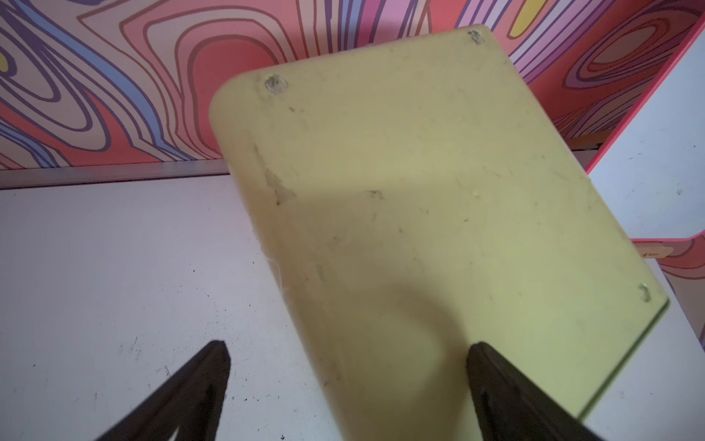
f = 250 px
depth of point (400, 183)
Report lengths in m.
=> 0.112 metres.
Distance of the drawer chest at (419, 192) from the lens, in m?
=> 0.113 metres.
the depth at point (551, 194), in m?
=> 0.134 metres.
Camera-to-point (108, 124) range, in m?
=> 0.267 metres.
What is the depth value of point (362, 315), in m?
=> 0.092 metres.
